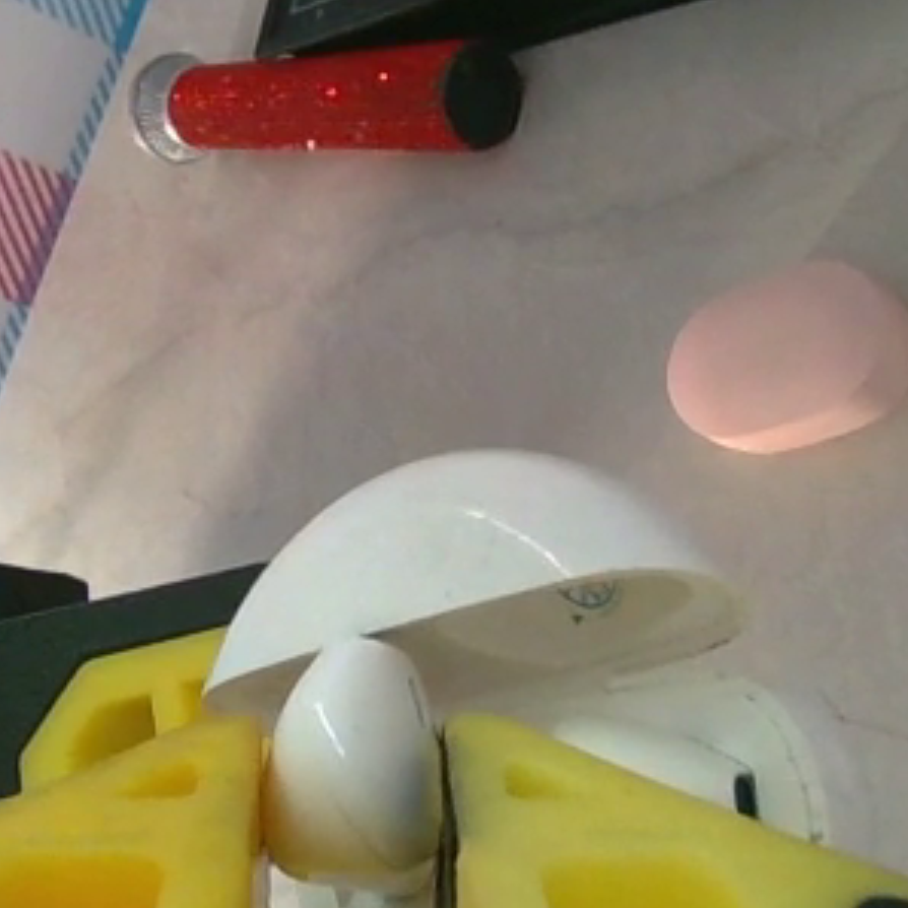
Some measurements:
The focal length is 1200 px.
Held up at the same distance, which would hide a larger area of the wall behind it, the white earbud at (351, 799) or the red glittery tube?
The red glittery tube
If you pan a magnifier downward starting at the photo's top edge, which of the red glittery tube or the white earbud at (351, 799) does it pass over first?
The red glittery tube
If pixel rows were numbered from the bottom of the photo upward, which of the white earbud at (351, 799) or the red glittery tube would sit on a higher-numbered row?
The red glittery tube
